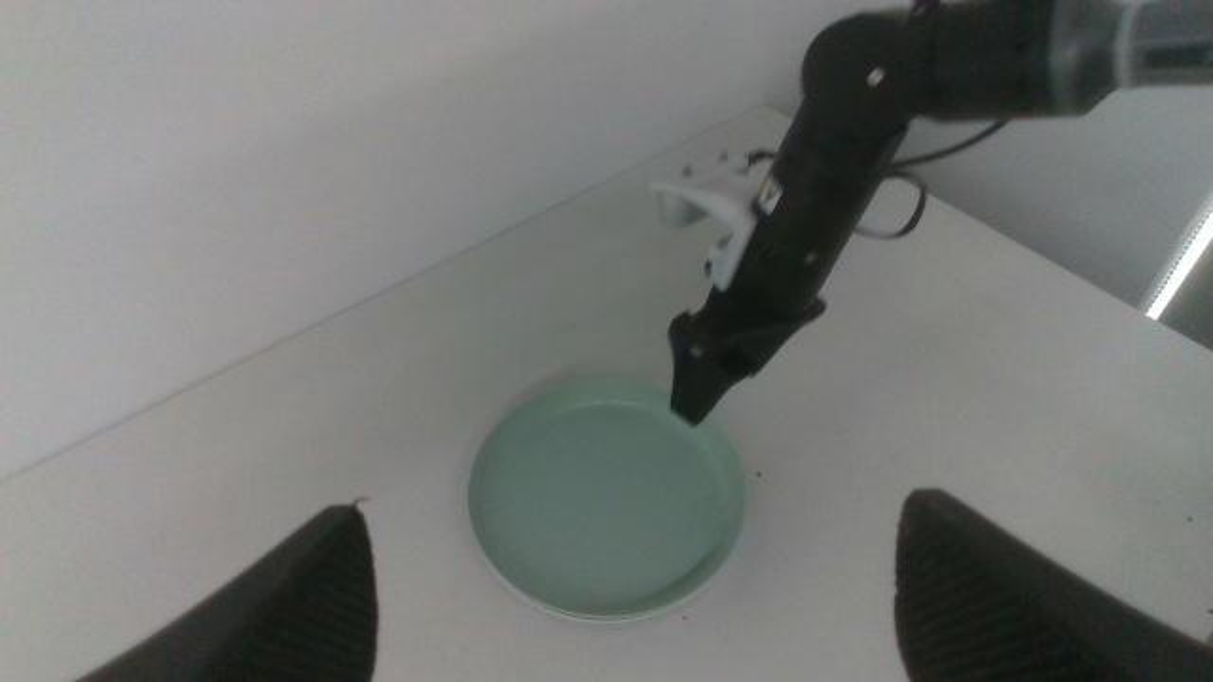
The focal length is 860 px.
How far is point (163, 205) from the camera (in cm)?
58.2
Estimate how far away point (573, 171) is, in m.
0.843
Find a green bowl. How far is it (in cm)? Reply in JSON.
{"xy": [603, 497], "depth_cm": 61.6}
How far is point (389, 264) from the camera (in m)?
0.756
